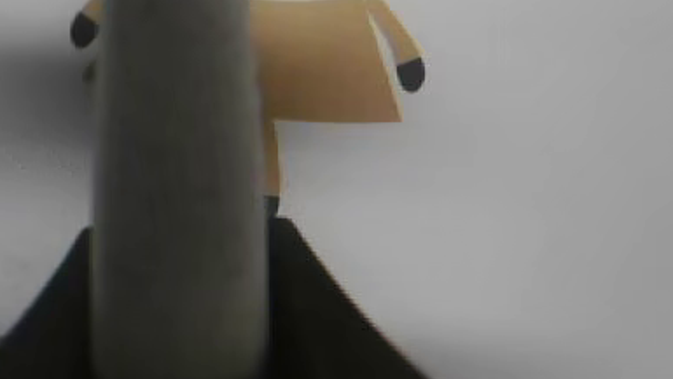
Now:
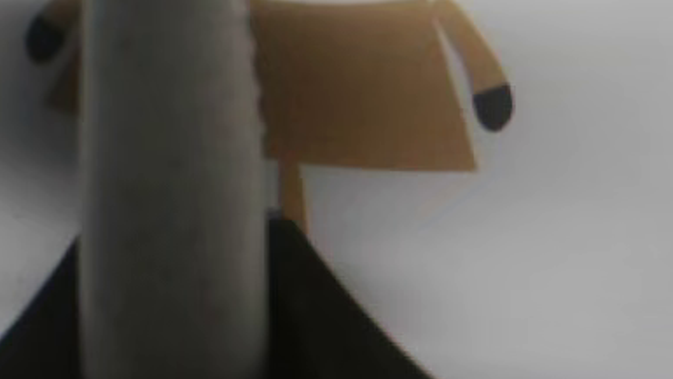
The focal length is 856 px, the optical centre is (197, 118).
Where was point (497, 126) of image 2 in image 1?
[414, 88]
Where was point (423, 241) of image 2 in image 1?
[363, 176]
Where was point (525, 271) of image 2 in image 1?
[436, 197]
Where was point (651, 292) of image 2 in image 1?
[527, 210]
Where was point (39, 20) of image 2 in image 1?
[80, 15]
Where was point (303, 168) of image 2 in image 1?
[275, 123]
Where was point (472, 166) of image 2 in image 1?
[397, 118]
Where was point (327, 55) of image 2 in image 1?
[291, 38]
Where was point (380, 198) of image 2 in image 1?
[330, 144]
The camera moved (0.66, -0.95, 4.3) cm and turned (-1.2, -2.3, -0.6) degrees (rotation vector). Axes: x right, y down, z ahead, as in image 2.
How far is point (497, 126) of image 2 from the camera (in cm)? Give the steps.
In image 1: (414, 88)
Lens distortion: small
Corrected for the turn = (414, 88) rotated by (1.2, 2.3, 0.6) degrees = (452, 72)
Parallax in y = 72 - 126 = -54 px
Pixels from centre = 72 - 118 = -46 px
Depth = (focal length * move down - pixels from centre * move ahead) / parallax = (856 * (-0.95) - (-46) * 4.3) / (-54) = (-813.2 - (-197.8)) / (-54) = -615.4 / (-54) = 11.4 cm
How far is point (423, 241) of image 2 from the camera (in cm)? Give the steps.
In image 1: (363, 176)
Lens distortion: small
Corrected for the turn = (363, 176) rotated by (1.2, 2.3, 0.6) degrees = (398, 160)
Parallax in y = 160 - 241 = -81 px
Pixels from centre = 160 - 118 = 42 px
Depth = (focal length * move down - pixels from centre * move ahead) / parallax = (856 * (-0.95) - 42 * 4.3) / (-81) = (-813.2 - 180.6) / (-81) = -993.8 / (-81) = 12.3 cm
